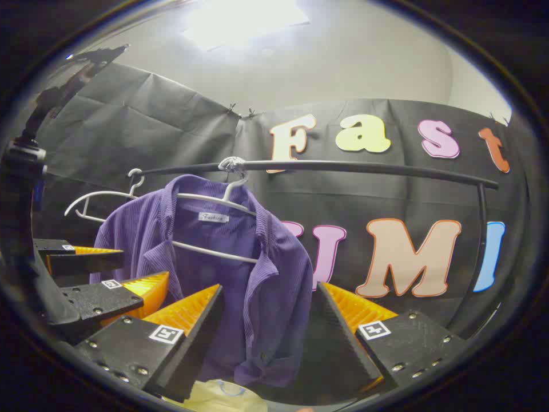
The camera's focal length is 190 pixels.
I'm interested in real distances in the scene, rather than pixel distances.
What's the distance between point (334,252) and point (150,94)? About 47.0 in
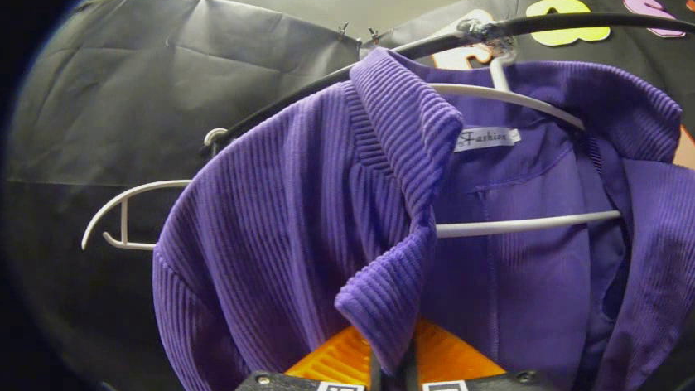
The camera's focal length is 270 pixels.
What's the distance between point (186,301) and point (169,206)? About 15.8 in
